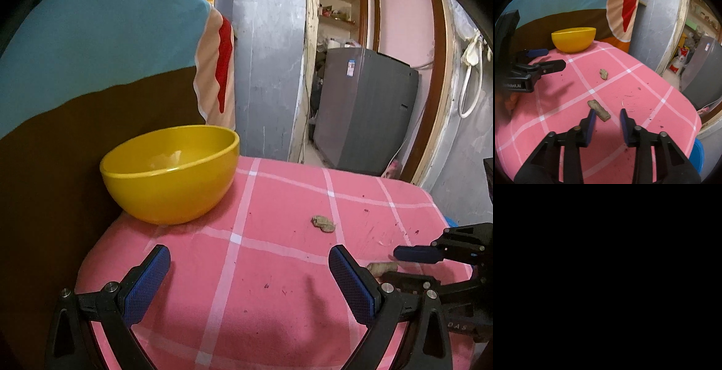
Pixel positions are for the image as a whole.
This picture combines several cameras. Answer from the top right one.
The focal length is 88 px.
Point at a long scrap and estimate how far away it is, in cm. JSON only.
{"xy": [599, 108], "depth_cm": 12.3}
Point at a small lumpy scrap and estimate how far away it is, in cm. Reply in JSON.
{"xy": [603, 74], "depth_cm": 17.6}
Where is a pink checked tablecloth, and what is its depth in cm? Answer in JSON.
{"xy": [636, 88], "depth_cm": 16.9}
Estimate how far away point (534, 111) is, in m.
0.110
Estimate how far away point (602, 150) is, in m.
0.094
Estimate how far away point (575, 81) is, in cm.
16.3
